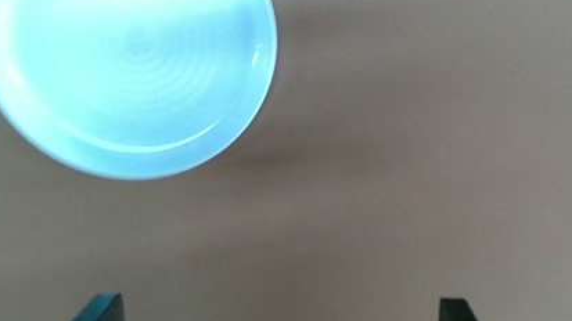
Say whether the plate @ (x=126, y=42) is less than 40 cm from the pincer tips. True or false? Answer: true
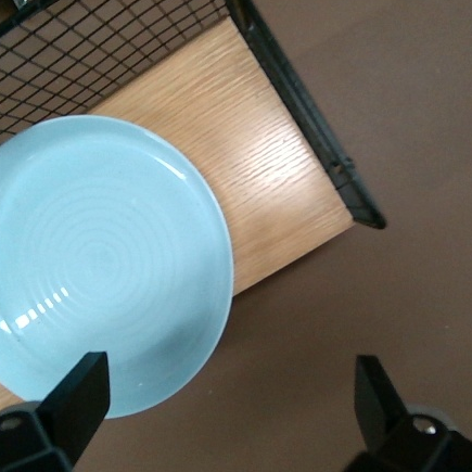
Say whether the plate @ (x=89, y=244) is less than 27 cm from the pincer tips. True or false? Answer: true
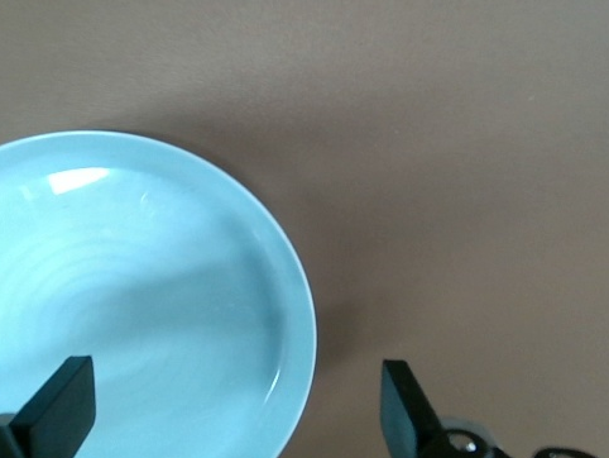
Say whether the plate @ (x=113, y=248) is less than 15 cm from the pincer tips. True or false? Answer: true
